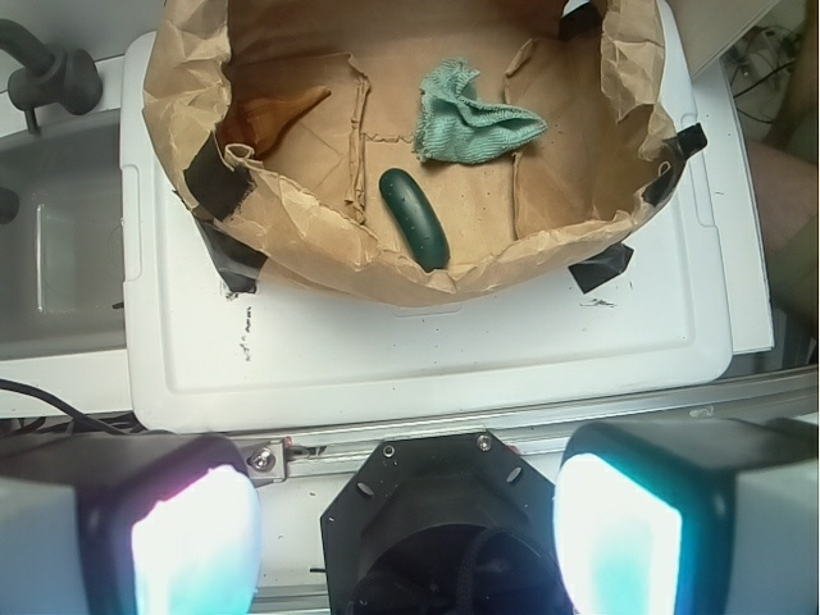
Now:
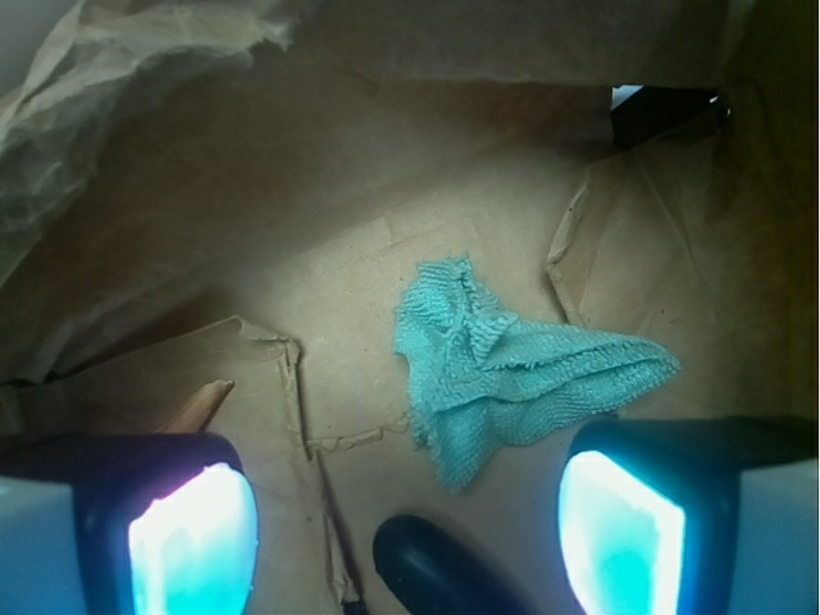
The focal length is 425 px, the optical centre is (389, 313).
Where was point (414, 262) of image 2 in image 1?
[440, 63]
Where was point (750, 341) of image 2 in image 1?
[595, 148]
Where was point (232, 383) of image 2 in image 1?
[331, 92]
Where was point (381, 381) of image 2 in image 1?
[405, 114]
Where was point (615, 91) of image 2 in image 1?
[566, 5]
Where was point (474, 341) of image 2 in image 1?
[458, 82]
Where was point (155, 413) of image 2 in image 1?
[284, 97]
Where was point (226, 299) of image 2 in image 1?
[338, 52]
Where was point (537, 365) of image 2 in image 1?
[482, 109]
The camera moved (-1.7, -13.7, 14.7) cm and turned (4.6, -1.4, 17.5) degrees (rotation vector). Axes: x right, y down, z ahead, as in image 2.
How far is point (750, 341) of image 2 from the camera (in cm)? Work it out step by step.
Match in image 1: (595, 148)
Lens distortion: too large to triangulate
Depth: about 13.9 cm
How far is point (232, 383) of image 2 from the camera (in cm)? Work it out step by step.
Match in image 1: (331, 92)
Lens distortion: small
Without the rotation = (331, 92) rotated by (-4.6, 1.4, -17.5) degrees = (287, 159)
Shift in y = 159 - 383 = -224 px
Pixels from centre = 159 - 313 = -154 px
Depth = (focal length * move down - pixels from centre * move ahead) / shift = (425 * (-13.7) - (-154) * 14.7) / (-224) = (-5822.5 - (-2263.8)) / (-224) = -3558.7 / (-224) = 15.9 cm
